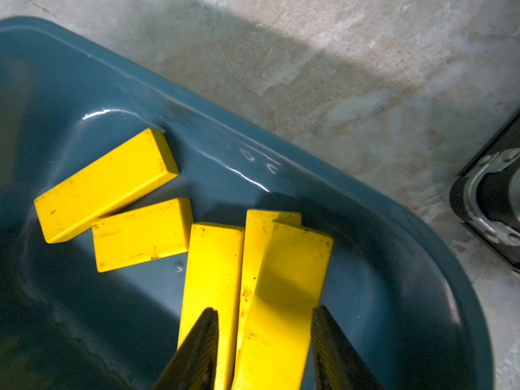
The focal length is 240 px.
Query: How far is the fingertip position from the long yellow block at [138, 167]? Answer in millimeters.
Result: About 99 mm
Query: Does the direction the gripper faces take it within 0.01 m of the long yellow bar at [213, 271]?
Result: No
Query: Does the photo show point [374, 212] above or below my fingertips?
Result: Above
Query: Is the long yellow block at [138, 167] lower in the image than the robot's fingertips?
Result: No
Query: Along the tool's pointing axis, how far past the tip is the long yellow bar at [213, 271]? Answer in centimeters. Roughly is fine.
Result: About 3 cm
